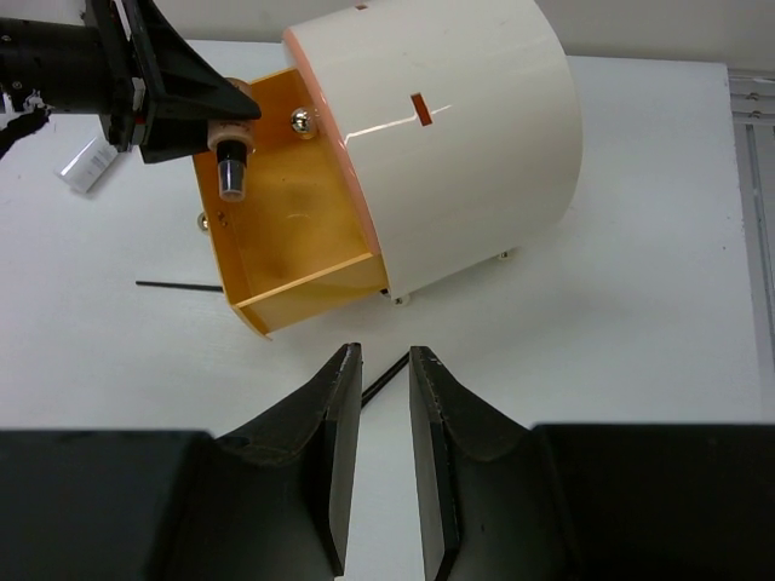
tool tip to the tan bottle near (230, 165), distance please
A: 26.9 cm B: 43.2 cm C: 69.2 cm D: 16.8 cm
A: 26.9 cm
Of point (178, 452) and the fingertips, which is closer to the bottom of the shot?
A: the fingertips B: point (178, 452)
B: point (178, 452)
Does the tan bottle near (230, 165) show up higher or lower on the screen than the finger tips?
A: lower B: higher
B: higher
